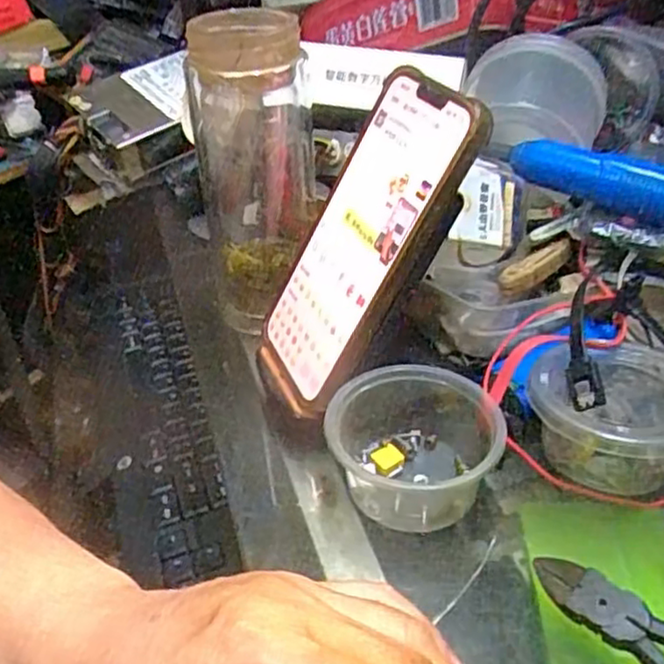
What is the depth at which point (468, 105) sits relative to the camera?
29.7 centimetres

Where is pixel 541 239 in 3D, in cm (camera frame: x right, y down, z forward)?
(11.6, -5.1, 38.8)

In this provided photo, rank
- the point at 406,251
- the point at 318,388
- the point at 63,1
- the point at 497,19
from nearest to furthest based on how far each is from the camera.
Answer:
the point at 406,251 → the point at 318,388 → the point at 497,19 → the point at 63,1

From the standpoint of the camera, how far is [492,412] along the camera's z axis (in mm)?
321

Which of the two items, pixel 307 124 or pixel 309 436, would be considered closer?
pixel 309 436

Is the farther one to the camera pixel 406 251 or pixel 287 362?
pixel 287 362

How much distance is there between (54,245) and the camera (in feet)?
2.179

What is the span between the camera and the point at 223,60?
1.108 feet

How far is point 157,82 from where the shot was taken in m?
0.619

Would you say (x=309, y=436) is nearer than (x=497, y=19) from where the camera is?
Yes

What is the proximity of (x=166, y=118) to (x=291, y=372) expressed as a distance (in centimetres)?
32.0

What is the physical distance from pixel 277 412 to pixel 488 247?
14.1cm

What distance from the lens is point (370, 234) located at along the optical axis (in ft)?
1.096

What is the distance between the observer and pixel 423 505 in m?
0.314

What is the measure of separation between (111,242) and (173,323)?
96 mm

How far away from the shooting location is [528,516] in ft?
1.173

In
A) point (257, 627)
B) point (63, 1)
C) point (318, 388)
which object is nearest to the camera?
point (257, 627)

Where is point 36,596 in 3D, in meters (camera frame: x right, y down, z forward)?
(-0.106, 0.095, 0.253)

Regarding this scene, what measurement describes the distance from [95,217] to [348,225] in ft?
1.163

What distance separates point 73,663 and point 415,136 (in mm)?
248

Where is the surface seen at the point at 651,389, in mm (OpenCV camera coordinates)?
(149, 27, 328)

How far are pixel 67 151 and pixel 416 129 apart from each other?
0.395 m

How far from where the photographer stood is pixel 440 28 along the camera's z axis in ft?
1.588
